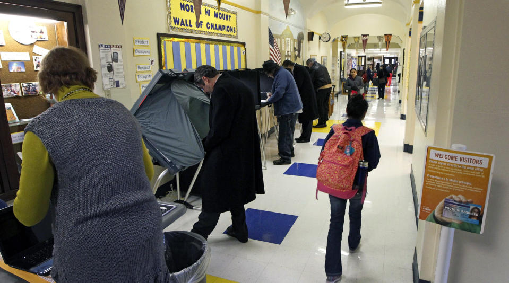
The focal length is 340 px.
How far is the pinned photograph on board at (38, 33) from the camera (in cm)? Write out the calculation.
Edge pixels: (30, 33), (47, 33)
Physical size ≈ 14.4 cm
Size in pixels = 47 - 30 = 17 px
Depth = focal length * physical size / size in pixels = 340 * 14.4 / 17 = 288.0 cm
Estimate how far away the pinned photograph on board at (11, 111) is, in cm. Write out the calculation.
Edge pixels: (9, 102), (13, 122)
Physical size ≈ 16.1 cm
Size in pixels = sqrt((13 - 9)^2 + (122 - 102)^2) = 20 px
Depth = focal length * physical size / size in pixels = 340 * 16.1 / 20 = 273.7 cm
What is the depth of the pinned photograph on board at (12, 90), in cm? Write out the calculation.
Edge pixels: (2, 90), (21, 90)
Physical size ≈ 15.7 cm
Size in pixels = 21 - 2 = 19 px
Depth = focal length * physical size / size in pixels = 340 * 15.7 / 19 = 280.9 cm
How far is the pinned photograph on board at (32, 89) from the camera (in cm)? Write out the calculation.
Edge pixels: (21, 89), (40, 89)
Physical size ≈ 15.9 cm
Size in pixels = 40 - 21 = 19 px
Depth = focal length * physical size / size in pixels = 340 * 15.9 / 19 = 284.5 cm
